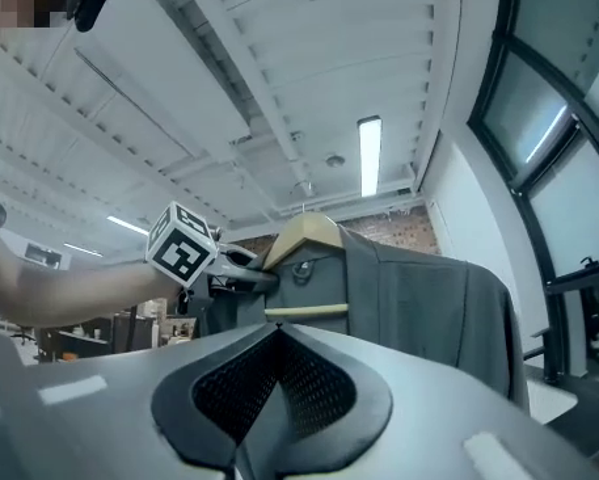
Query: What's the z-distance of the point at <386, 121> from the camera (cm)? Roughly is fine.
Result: 188 centimetres
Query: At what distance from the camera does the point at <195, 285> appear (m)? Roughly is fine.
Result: 0.23 metres
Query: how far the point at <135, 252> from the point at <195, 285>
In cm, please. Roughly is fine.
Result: 570 centimetres
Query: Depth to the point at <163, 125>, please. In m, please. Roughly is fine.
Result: 1.40 metres
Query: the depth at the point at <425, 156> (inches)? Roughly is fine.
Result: 85 inches
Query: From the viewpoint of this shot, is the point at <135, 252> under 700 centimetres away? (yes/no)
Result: yes
